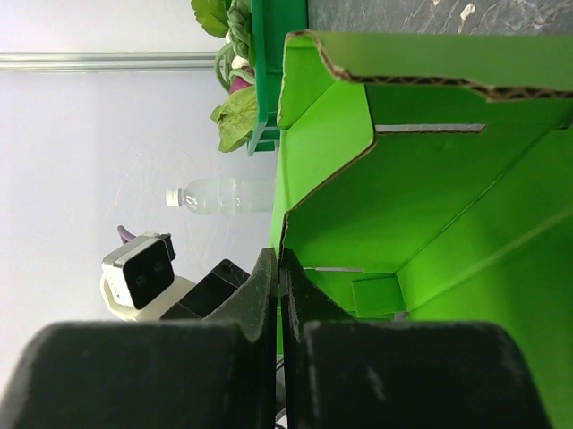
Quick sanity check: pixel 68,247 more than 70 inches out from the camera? no
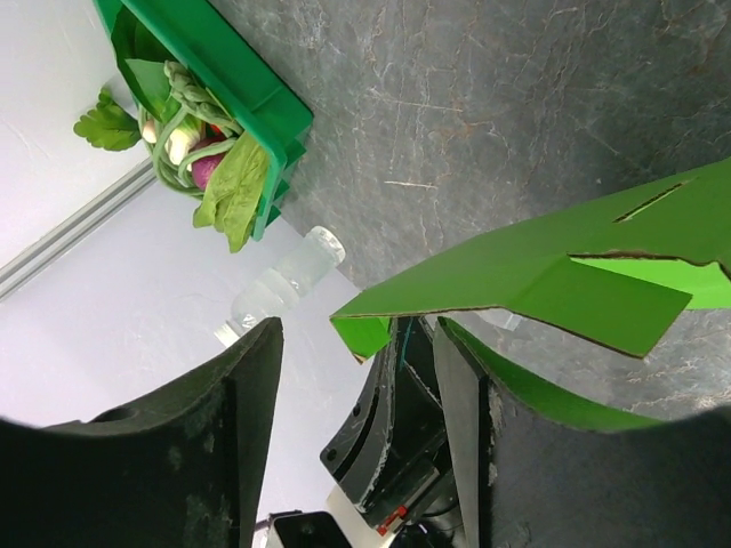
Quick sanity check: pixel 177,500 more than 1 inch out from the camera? yes
